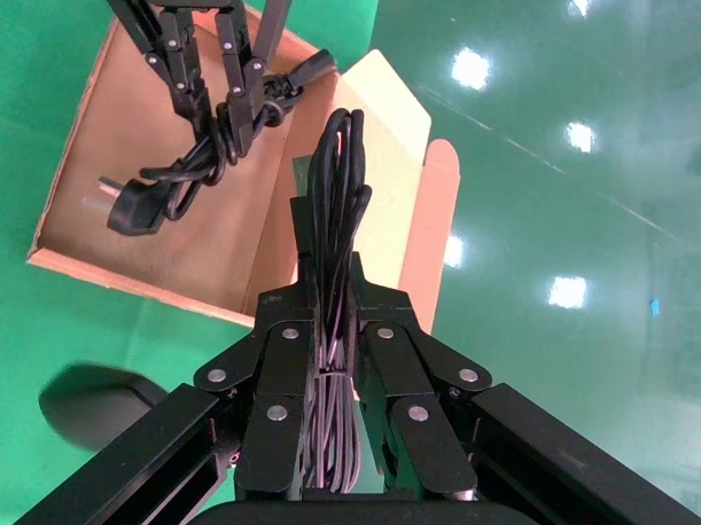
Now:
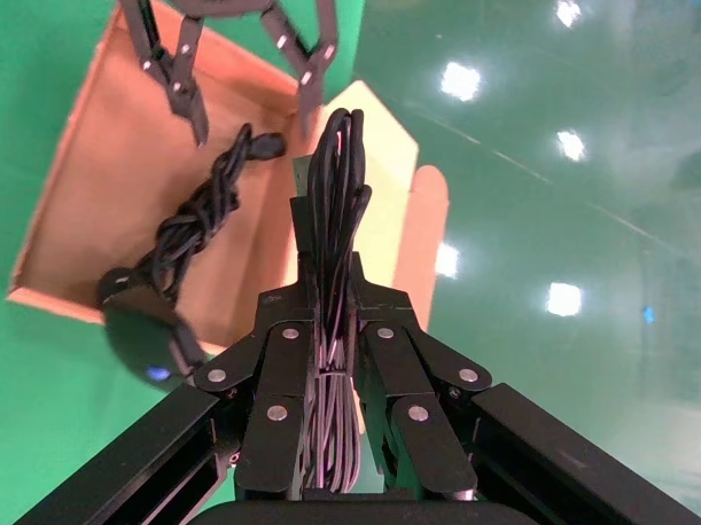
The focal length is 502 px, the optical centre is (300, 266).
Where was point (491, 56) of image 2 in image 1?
[506, 41]
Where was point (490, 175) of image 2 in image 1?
[502, 161]
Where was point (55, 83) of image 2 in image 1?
[75, 45]
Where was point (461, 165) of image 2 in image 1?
[474, 149]
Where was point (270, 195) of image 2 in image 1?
[285, 168]
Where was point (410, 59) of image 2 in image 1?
[426, 39]
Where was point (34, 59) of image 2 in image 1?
[55, 20]
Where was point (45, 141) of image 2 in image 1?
[64, 103]
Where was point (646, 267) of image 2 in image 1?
[653, 260]
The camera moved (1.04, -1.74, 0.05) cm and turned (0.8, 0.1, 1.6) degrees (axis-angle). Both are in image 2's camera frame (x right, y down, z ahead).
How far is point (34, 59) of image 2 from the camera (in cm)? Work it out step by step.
Same point in image 1: (55, 20)
Lens distortion: small
Corrected for the turn = (55, 20) rotated by (-0.8, -0.1, -1.6) degrees = (49, 35)
Shift in y = 35 - 59 = -24 px
Pixels from centre = 35 - 266 = -231 px
Depth = (focal length * move down - pixels from centre * move ahead) / shift = (502 * (-1.74) - (-231) * 0.05) / (-24) = (-873.48 - (-11.55)) / (-24) = -861.93 / (-24) = 35.9 cm
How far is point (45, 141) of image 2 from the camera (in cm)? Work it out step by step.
Same point in image 1: (64, 103)
Lens distortion: small
Corrected for the turn = (64, 103) rotated by (-0.8, -0.1, -1.6) degrees = (60, 117)
Shift in y = 117 - 141 = -24 px
Pixels from centre = 117 - 266 = -149 px
Depth = (focal length * move down - pixels from centre * move ahead) / shift = (502 * (-1.74) - (-149) * 0.05) / (-24) = (-873.48 - (-7.45)) / (-24) = -866.03 / (-24) = 36.1 cm
